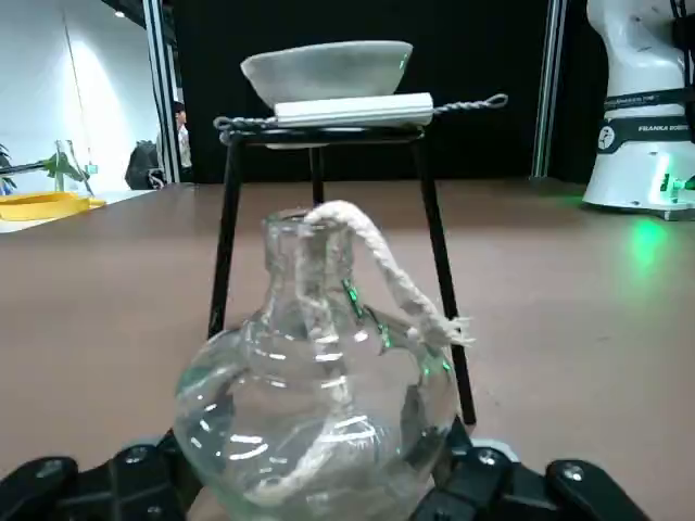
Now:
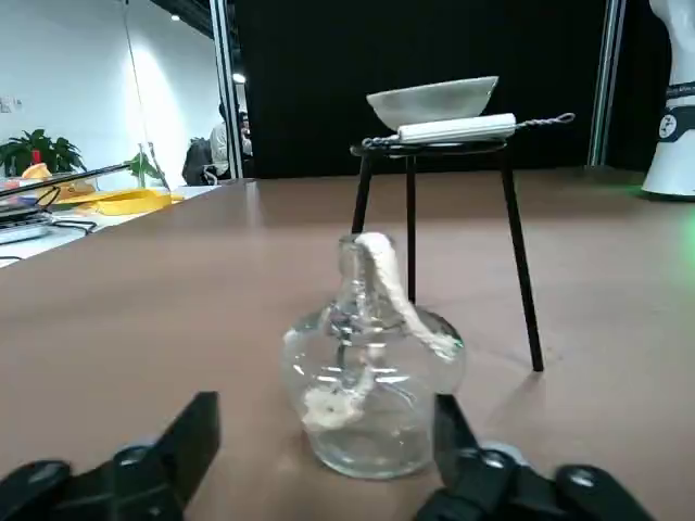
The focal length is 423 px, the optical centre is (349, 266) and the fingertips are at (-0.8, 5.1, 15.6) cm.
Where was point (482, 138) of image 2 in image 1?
[391, 124]
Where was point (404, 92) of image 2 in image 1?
[285, 56]
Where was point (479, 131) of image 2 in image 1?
[386, 115]
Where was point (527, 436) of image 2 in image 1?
out of view
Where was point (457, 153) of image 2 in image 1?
[358, 142]
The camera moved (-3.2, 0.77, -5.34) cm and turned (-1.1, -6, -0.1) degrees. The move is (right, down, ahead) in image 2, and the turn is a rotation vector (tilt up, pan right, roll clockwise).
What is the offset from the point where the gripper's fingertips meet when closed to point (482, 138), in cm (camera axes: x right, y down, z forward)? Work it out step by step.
Match in image 1: (391, 124)
Lens distortion: small
With the camera's turn undone = (391, 124) rotated by (1.1, 6, 0.1) degrees = (437, 113)
Shift in x = 437 - 482 = -45 px
Pixels from centre = 437 - 349 = 88 px
Depth = (focal length · move right - pixels from centre · move ahead) / shift = (423 · (-3.2) - 88 · (-5.34)) / (-45) = (-1353.6 - (-469.92)) / (-45) = -883.68 / (-45) = 19.6 cm
Right of the camera = (x - centre x) · depth / focal length = (482 - 349) · 19.6 / 423 = 6.2 cm
Down from the camera = (y - centre y) · depth / focal length = (138 - 266) · 19.6 / 423 = -5.9 cm
From the fingertips = (right, down, depth) - fingertips = (6.2, -5.9, 19.6) - (-0.8, 5.1, 15.6) = (7.0, -11.0, 4.0) cm
Between the fingers? no
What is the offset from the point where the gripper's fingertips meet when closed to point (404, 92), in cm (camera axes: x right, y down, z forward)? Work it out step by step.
Match in image 1: (285, 56)
Lens distortion: small
With the camera's turn undone = (285, 56) rotated by (1.1, 6, 0.1) degrees = (330, 48)
Shift in x = 330 - 404 = -74 px
Pixels from centre = 330 - 349 = -19 px
Depth = (focal length · move right - pixels from centre · move ahead) / shift = (423 · (-3.2) - (-19) · (-5.34)) / (-74) = (-1353.6 - 101.46) / (-74) = -1455.06 / (-74) = 19.7 cm
Right of the camera = (x - centre x) · depth / focal length = (404 - 349) · 19.7 / 423 = 2.6 cm
Down from the camera = (y - centre y) · depth / focal length = (92 - 266) · 19.7 / 423 = -8.1 cm
From the fingertips = (right, down, depth) - fingertips = (2.6, -8.1, 19.7) - (-0.8, 5.1, 15.6) = (3.4, -13.2, 4.1) cm
Between the fingers? no
